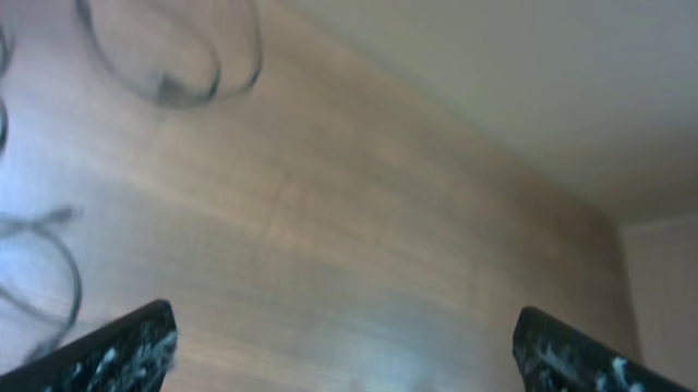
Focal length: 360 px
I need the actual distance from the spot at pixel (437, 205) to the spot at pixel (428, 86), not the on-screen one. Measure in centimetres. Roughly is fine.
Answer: Approximately 24 cm
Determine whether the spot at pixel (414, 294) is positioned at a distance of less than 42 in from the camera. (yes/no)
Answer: Yes
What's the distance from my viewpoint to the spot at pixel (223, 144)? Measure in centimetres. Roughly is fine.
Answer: Approximately 46 cm
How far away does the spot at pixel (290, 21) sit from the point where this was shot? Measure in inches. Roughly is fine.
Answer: Approximately 23 in
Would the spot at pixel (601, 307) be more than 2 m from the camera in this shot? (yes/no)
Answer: No
